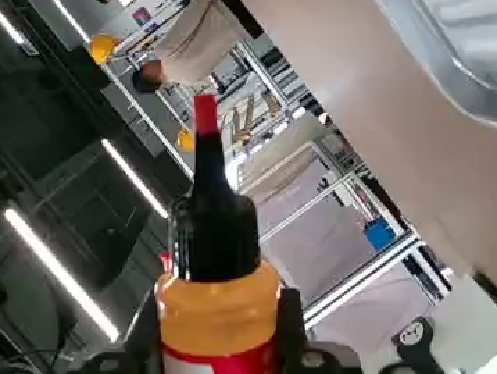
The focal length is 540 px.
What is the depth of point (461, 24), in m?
0.21
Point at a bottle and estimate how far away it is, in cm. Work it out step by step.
Position in the image: (220, 292)
Edge pixels: (164, 273), (276, 273)
Span in the image = 276 - 164 = 112 px
Actual span ≈ 2.8 cm
Distance from the camera = focal length * actual span / span in the image = 540 * 2.8 / 112 = 13.5 cm
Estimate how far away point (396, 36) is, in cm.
32.4
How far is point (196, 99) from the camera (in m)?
0.13
